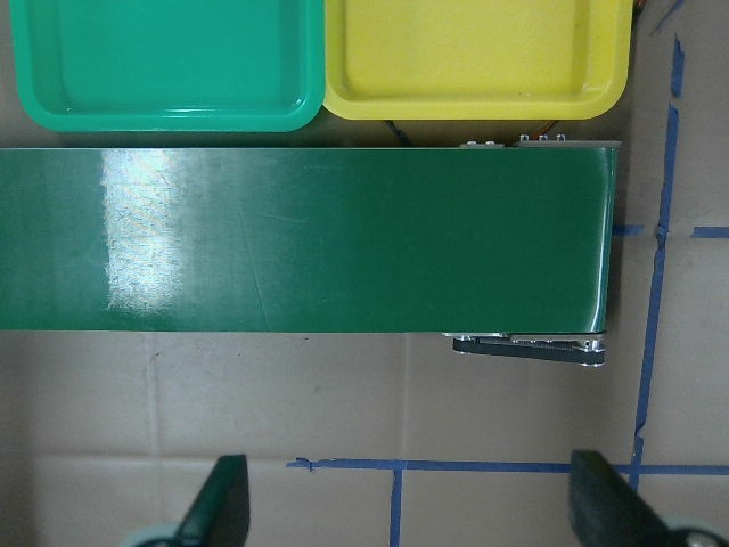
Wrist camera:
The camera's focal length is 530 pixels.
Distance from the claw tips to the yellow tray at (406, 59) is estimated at 39.0 centimetres.
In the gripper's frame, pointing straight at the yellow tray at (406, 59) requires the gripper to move up.
